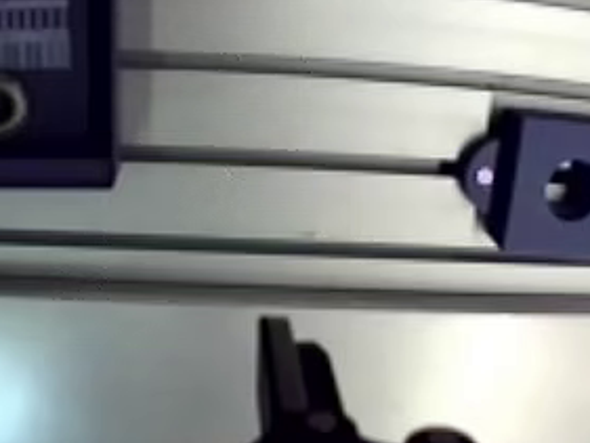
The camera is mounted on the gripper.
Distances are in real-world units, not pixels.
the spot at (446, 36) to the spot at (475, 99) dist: 3.8 cm
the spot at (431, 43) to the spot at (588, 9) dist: 9.7 cm
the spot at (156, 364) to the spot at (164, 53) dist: 17.4 cm
